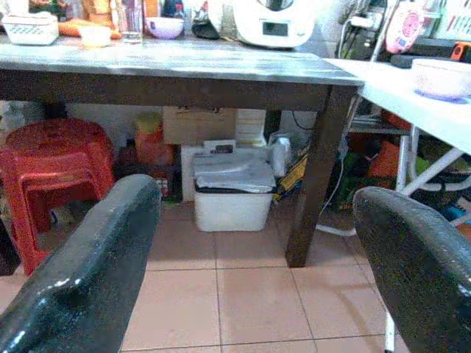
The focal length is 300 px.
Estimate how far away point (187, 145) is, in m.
1.232
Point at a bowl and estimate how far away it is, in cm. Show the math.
Position in the image: (163, 27)
Edges: (147, 27), (182, 27)
Apparent size = 182 - 147 = 35 px
Real size ≈ 12.0 cm
Distance from the camera = focal length × real size / apparent size = 300 × 12.0 / 35 = 102.9 cm
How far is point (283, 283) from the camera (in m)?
1.030
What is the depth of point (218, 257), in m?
1.107
